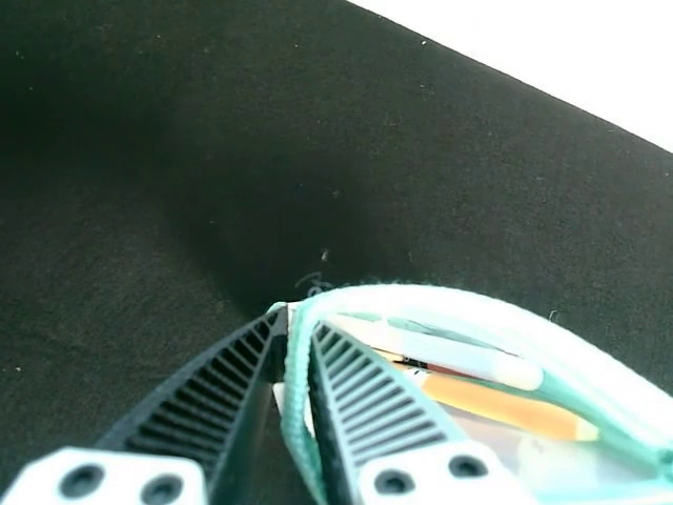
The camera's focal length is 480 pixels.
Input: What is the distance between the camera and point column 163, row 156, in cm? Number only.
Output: 24
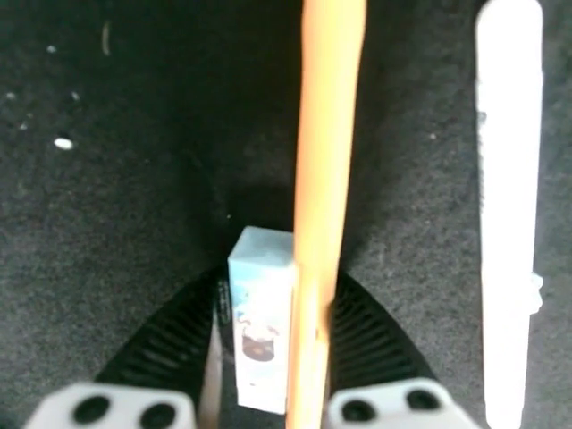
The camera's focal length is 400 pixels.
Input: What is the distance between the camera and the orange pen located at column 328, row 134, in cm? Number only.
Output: 9
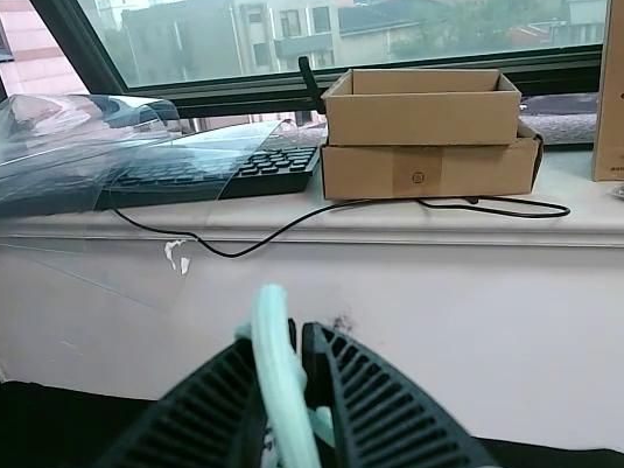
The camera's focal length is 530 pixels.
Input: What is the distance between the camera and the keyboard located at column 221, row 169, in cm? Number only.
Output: 55
